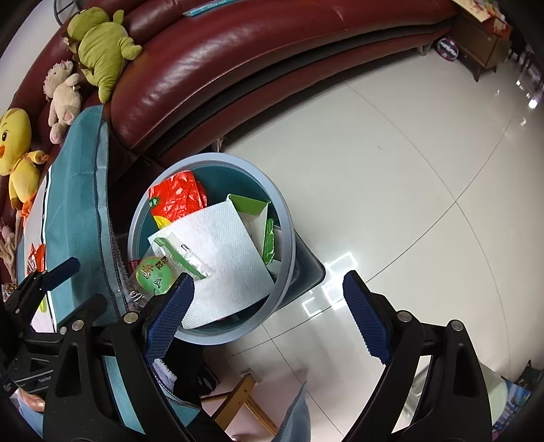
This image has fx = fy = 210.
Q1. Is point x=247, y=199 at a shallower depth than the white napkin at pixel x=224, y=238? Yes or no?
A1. No.

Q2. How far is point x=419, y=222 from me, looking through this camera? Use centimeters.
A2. About 55.2 centimeters.

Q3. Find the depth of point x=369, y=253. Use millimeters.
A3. About 574 millimeters.

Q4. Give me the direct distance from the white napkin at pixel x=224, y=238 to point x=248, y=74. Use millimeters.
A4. About 459 millimeters.

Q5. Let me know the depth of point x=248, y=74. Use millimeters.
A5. About 461 millimeters.

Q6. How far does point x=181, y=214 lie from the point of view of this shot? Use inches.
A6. About 9.7 inches.

